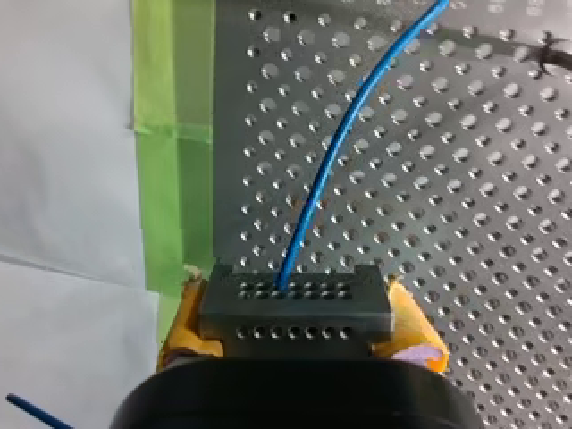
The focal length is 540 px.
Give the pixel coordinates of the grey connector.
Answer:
(295, 302)

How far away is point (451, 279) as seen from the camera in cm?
35.9

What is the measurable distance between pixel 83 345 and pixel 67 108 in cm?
19.1

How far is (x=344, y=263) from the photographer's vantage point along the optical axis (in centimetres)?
36.7

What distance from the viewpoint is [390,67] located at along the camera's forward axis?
31.4 centimetres

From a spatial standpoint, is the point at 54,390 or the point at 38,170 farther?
the point at 54,390

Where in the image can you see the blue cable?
(328, 167)

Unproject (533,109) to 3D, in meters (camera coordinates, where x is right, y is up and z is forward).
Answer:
(0.142, 0.060, 0.311)

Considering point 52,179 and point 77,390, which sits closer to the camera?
point 52,179

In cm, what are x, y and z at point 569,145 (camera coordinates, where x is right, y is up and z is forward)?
(16.5, 4.0, 31.6)

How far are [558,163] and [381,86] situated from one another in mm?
116

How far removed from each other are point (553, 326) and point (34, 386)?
0.413m

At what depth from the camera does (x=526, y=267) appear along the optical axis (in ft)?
1.145

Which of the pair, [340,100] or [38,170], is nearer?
[340,100]

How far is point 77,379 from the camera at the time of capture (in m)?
0.445

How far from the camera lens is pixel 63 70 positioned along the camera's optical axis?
339 mm

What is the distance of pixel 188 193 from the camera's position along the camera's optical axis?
359 mm

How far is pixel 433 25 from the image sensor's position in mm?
301

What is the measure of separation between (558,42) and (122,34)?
247 millimetres
